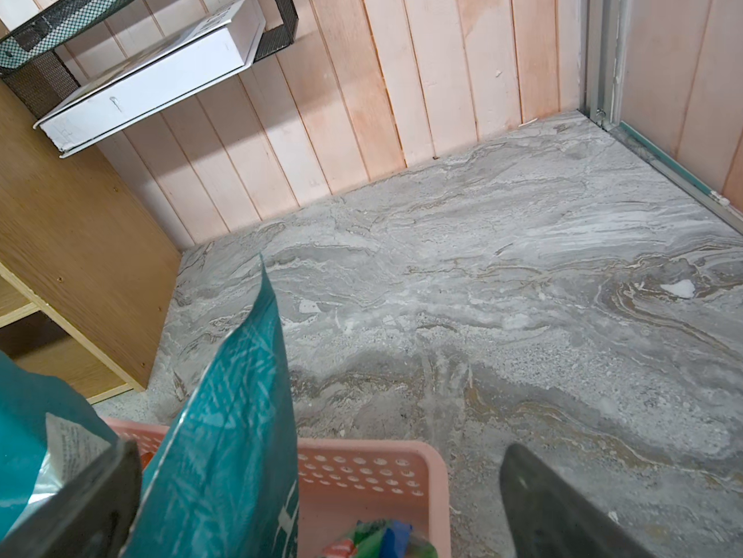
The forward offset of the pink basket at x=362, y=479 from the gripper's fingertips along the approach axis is 4.8 inches.
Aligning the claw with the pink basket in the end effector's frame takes 1.2 inches right and 7.4 inches down.
